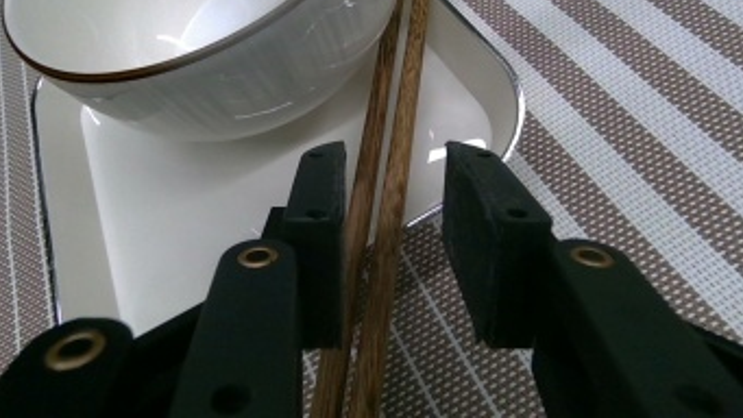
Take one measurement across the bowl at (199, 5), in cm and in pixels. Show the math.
True span ~ 10.3 cm
Edges: (3, 18), (386, 18)
Span in the image = 386 - 3 = 383 px
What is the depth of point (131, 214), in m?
0.170
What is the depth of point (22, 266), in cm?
17.5
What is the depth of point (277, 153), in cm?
16.6
